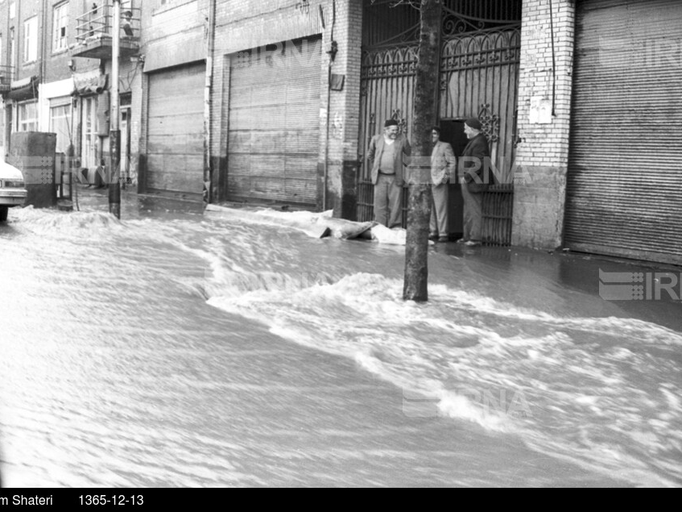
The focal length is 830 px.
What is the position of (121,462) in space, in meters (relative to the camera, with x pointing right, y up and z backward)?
(-0.95, -0.89, -3.59)

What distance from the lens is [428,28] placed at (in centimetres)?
755

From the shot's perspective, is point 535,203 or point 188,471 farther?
point 535,203

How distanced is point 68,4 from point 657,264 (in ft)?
85.1

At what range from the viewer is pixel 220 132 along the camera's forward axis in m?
20.8

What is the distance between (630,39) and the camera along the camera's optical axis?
11228mm

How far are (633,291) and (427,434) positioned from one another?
18.4ft

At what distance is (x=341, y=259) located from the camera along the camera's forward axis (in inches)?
408

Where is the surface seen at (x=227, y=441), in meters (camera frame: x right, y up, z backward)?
(-0.54, -0.89, -3.96)

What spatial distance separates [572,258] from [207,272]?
5356 mm

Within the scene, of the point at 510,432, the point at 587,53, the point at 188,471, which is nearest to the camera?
the point at 188,471

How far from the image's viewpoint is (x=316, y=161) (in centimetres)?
1745

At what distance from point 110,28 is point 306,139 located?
1261 cm

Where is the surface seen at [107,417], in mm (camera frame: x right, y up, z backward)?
(-1179, -813, -4173)

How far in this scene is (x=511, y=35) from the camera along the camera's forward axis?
12955mm

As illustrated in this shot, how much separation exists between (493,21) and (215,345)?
918 cm

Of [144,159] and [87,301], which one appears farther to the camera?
[144,159]

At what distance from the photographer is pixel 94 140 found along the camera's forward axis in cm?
2963

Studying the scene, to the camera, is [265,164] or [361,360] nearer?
[361,360]

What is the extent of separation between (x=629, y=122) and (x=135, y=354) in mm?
8262

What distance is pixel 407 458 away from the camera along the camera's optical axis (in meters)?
3.90

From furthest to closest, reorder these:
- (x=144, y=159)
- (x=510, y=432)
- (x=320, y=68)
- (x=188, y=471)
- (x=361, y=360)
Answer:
1. (x=144, y=159)
2. (x=320, y=68)
3. (x=361, y=360)
4. (x=510, y=432)
5. (x=188, y=471)

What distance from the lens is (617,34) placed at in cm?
1137
